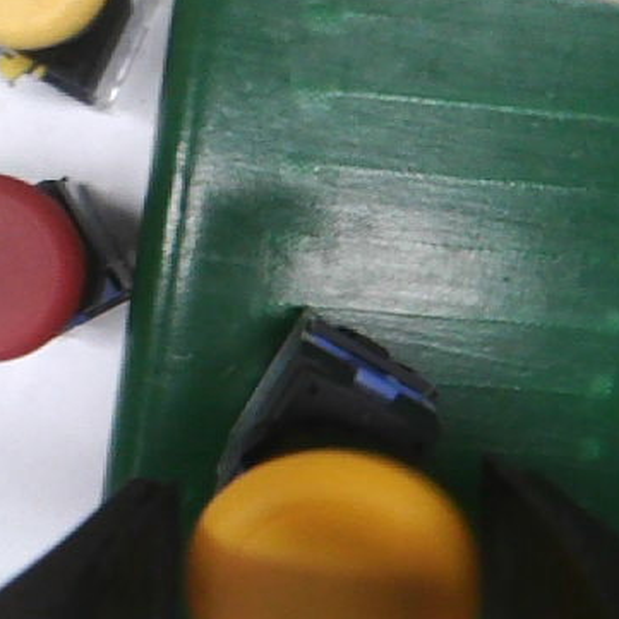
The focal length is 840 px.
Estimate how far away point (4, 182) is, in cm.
16.7
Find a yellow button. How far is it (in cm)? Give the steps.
Pixel: (335, 561)
Edge pixels: (187, 585), (479, 585)
Size in the image = 479 - 187 = 292 px
Real size ~ 4.0 cm
Distance = focal length * real size / size in the image = 840 * 4.0 / 292 = 11.5 cm
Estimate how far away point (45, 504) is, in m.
0.249
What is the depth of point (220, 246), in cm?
17.6
